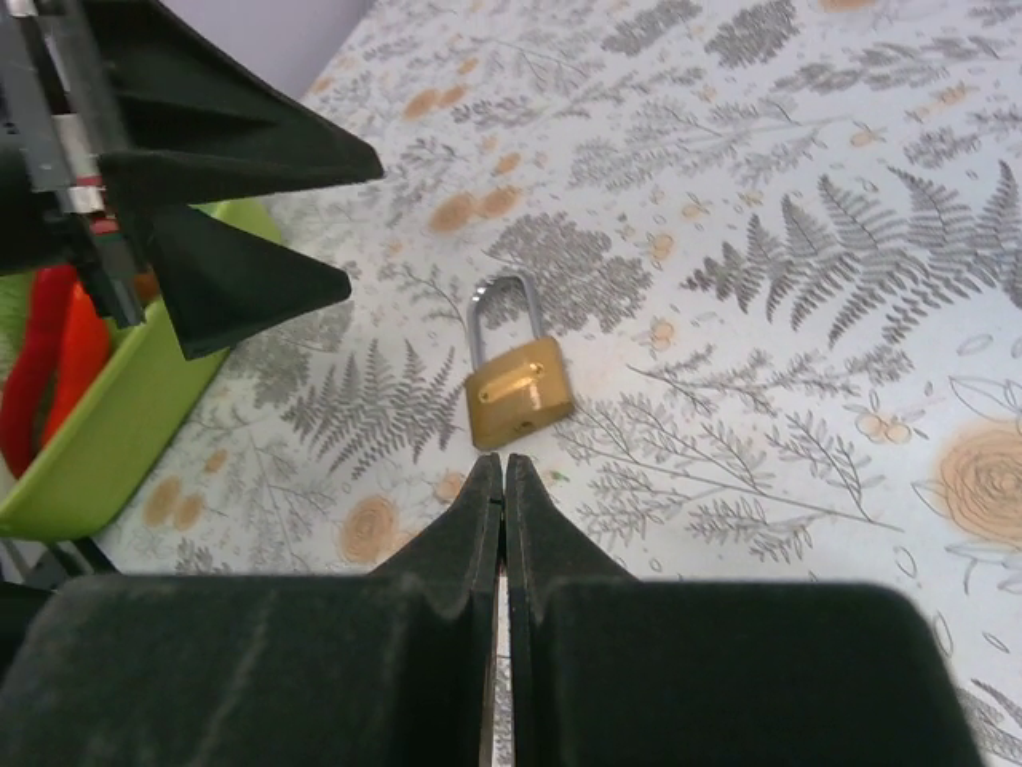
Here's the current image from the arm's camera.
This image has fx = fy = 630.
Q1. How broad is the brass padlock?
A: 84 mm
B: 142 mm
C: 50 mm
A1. C: 50 mm

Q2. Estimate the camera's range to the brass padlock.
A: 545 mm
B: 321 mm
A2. B: 321 mm

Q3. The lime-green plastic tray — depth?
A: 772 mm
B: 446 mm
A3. B: 446 mm

